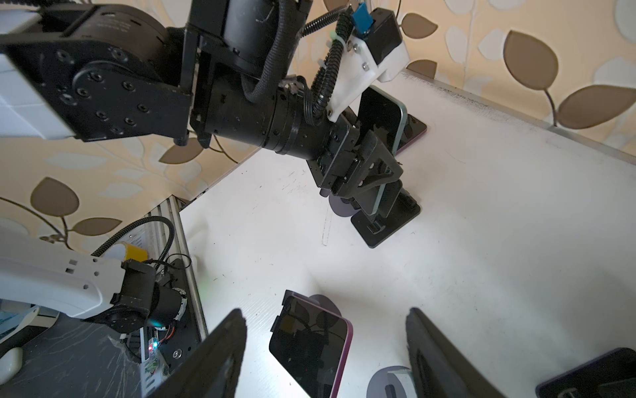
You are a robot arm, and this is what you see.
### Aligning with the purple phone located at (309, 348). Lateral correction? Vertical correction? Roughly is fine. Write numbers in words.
two centimetres to the left / sixteen centimetres down

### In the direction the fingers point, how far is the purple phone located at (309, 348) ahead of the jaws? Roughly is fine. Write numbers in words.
nine centimetres

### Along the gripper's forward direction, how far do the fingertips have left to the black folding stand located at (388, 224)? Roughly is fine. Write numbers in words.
twenty-eight centimetres

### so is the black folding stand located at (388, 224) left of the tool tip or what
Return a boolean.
false

